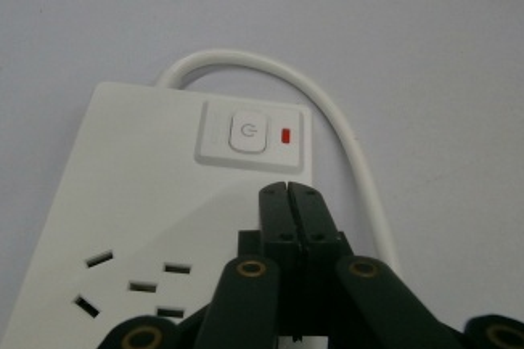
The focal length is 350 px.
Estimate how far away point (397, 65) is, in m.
0.189
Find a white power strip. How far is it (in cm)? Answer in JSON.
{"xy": [179, 153], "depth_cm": 12.3}
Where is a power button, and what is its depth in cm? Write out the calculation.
Pixel: (249, 121)
Endpoints: (230, 132), (266, 132)
Apparent size = 266 - 230 = 36 px
True size ≈ 1.3 cm
Distance from the camera = focal length · true size / apparent size = 350 · 1.3 / 36 = 12.6 cm
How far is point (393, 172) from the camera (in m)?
0.158
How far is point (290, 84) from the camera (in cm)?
17.4
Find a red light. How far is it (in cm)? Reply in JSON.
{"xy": [285, 131], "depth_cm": 13.1}
